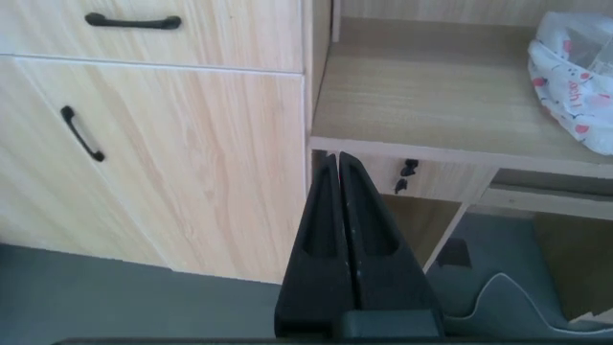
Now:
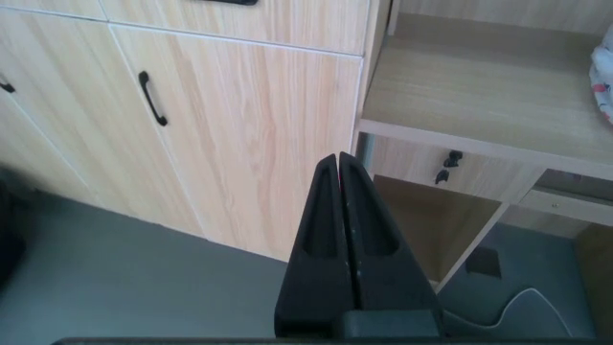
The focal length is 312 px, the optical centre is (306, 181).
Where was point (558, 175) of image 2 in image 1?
[510, 172]
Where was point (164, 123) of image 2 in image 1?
[100, 158]
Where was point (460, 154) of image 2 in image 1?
[415, 162]
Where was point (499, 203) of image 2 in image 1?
[459, 203]
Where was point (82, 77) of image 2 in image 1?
out of view
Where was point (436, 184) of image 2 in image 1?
[396, 193]
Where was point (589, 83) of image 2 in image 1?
[529, 77]
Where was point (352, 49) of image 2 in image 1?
[291, 67]
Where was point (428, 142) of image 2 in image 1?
[382, 153]
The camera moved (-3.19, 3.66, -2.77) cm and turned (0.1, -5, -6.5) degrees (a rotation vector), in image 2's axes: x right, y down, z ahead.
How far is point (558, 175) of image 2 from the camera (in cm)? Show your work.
Same point in image 1: (510, 172)
Lens distortion: small
Corrected for the turn = (510, 172) rotated by (-0.1, 5, 6.5) degrees = (551, 198)
Shift in y = 198 - 175 = 23 px
Pixels from centre = 198 - 181 = 17 px
Depth = (focal length × move down - pixels from centre × move ahead) / shift = (312 × 3.66 - 17 × (-2.77)) / 23 = (1141.92 - (-47.09)) / 23 = 1189.01 / 23 = 51.7 cm
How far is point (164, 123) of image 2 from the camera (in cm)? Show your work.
Same point in image 1: (100, 158)
Lens distortion: small
Corrected for the turn = (100, 158) rotated by (-0.1, 5, 6.5) degrees = (141, 139)
Shift in x = 141 - 164 = -23 px
Pixels from centre = 141 - 306 = -165 px
Depth = (focal length × move right - pixels from centre × move ahead) / shift = (312 × (-3.19) - (-165) × (-2.77)) / (-23) = (-995.28 - 457.05) / (-23) = -1452.33 / (-23) = 63.1 cm
